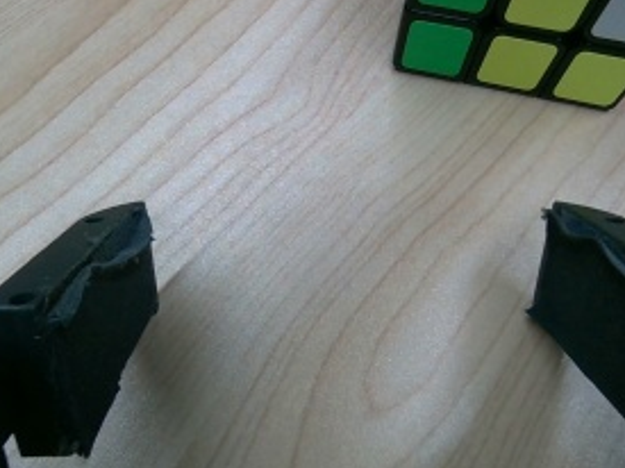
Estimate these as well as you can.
(1) So is pixel (537, 398) further from the camera than 50 millimeters, would you say? Return a boolean.
Solution: True
(2) How far is pixel (614, 244) away from pixel (405, 410)?
Solution: Approx. 47 millimeters.
(3) Could you work out the distance between pixel (537, 398) and pixel (362, 67)?
Solution: Approx. 87 millimeters.
(4) Would pixel (614, 244) be farther from the viewpoint than pixel (198, 328)? Return a boolean.
Solution: False
(5) Would you say pixel (362, 67) sits under 200 millimeters away from the camera? Return a boolean.
Solution: True
(6) camera to pixel (405, 410) distance pls
Solution: Approx. 93 millimeters.
(7) I want the depth gap: how far behind pixel (285, 362) is pixel (480, 98)?
Solution: Approx. 26 millimeters.
(8) Measure the straight-line distance from pixel (480, 98) to pixel (285, 362).
Solution: Approx. 80 millimeters.
